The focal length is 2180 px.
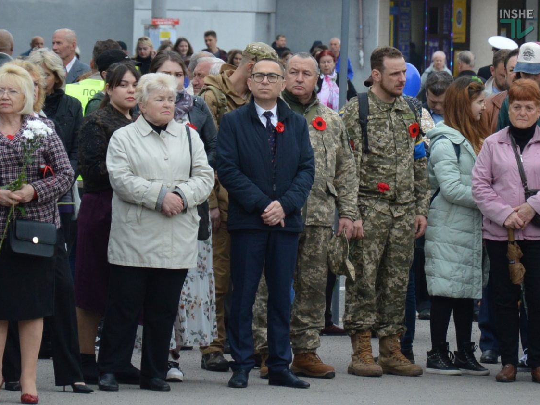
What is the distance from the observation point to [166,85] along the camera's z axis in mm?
13780

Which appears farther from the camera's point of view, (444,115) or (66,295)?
(444,115)

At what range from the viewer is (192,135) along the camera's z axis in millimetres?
13976

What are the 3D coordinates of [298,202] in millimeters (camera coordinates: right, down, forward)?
(185, -2, 14032)

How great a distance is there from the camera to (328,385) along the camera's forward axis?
48.0ft

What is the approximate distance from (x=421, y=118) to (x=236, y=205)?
14.3 feet

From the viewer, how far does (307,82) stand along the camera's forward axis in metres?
15.1

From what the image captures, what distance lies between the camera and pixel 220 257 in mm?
15992

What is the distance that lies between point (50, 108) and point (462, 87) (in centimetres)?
305

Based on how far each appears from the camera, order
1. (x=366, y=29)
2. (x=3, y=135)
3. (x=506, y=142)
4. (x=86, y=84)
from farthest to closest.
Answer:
(x=366, y=29)
(x=86, y=84)
(x=506, y=142)
(x=3, y=135)

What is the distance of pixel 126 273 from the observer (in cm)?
1355

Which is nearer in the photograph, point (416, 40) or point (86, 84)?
point (86, 84)

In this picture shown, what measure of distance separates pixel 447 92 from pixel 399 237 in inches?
51.8

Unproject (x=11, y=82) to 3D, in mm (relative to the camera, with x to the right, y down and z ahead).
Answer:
(-1537, -714, 12997)

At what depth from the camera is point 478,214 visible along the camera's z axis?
1577 cm

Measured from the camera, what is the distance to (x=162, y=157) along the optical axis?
1360cm

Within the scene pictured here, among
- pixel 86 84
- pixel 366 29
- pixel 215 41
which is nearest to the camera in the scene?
pixel 86 84

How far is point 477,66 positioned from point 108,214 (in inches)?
1590

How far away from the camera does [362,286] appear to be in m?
15.4

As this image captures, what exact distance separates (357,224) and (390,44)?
1551 inches

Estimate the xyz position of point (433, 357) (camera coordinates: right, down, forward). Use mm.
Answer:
(1197, 1132, 15994)

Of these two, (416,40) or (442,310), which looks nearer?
(442,310)

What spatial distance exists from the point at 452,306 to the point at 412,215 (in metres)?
0.79
